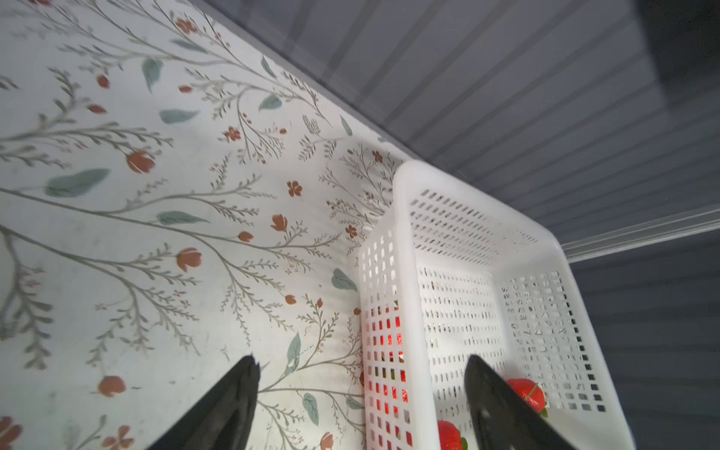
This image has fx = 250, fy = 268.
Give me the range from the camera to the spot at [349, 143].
Close to 325 millimeters.

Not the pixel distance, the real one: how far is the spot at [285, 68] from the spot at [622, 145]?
That's roughly 532 millimeters.

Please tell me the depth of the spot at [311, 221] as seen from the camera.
The spot at [311, 221] sits about 251 millimeters away.

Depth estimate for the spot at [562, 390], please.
The spot at [562, 390] sits about 340 millimeters away.

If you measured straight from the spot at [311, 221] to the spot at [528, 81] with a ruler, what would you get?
Approximately 336 millimeters.

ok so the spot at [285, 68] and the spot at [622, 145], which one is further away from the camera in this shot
The spot at [622, 145] is the more distant one.

